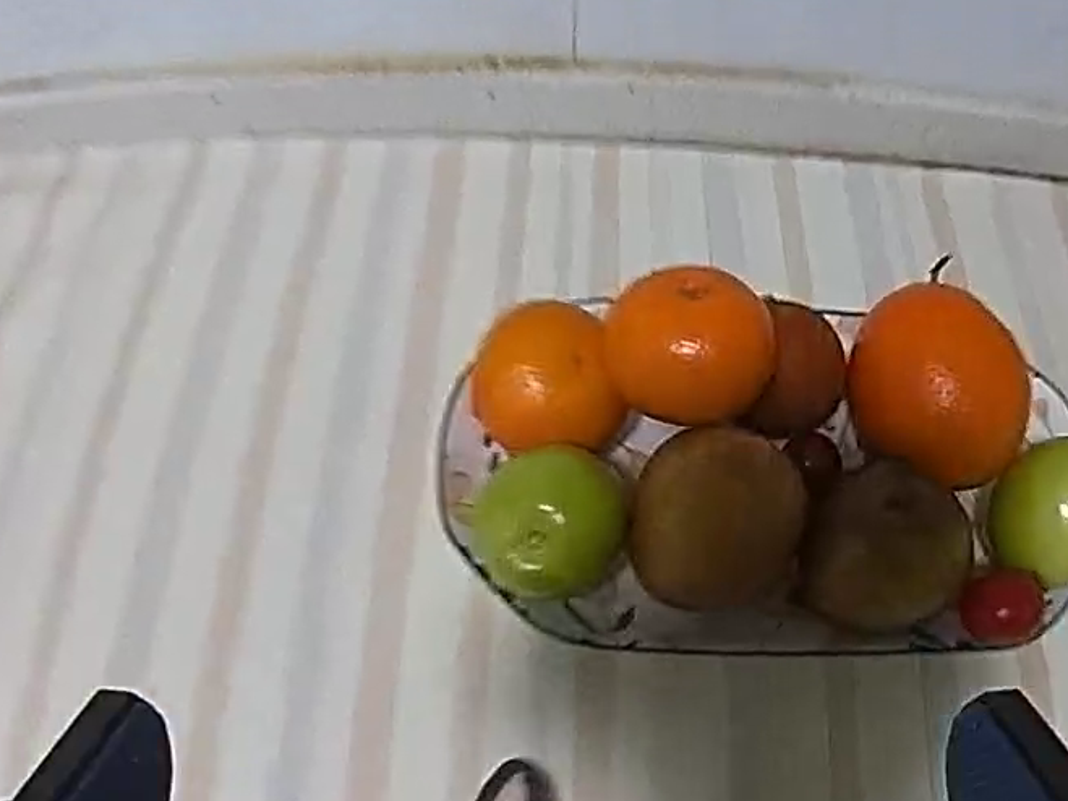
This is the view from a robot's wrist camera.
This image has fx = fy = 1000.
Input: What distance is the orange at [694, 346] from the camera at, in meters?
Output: 0.336m
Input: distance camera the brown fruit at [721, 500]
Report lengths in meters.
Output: 0.324m
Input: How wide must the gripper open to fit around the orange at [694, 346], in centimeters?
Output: 6.0cm
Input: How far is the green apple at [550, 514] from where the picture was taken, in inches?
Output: 12.8in
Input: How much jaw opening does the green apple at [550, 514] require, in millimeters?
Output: 53mm
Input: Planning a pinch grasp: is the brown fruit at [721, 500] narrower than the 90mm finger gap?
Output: Yes
